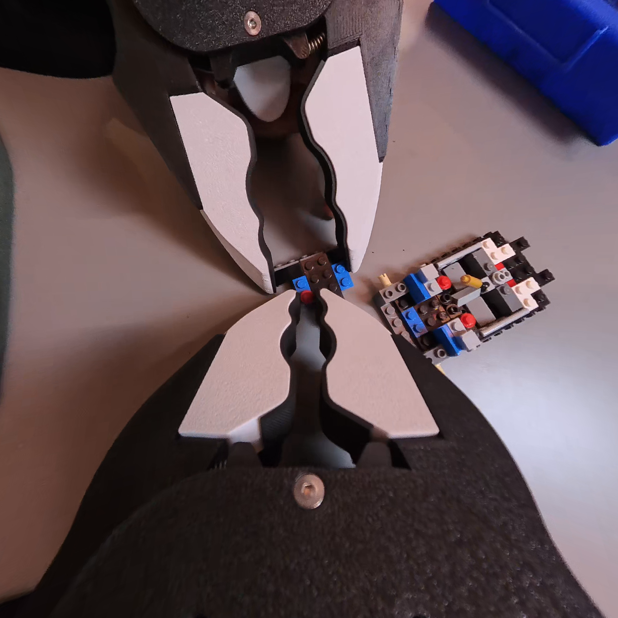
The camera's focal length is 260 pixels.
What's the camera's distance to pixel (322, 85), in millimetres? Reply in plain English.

From the viewpoint of this photo, pixel (322, 85) is 100 millimetres away.

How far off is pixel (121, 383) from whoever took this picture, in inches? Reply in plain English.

From the lens, pixel (121, 383) is about 5.5 inches away.

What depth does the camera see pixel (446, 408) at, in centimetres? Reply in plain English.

Pixel (446, 408) is at a depth of 6.9 centimetres.

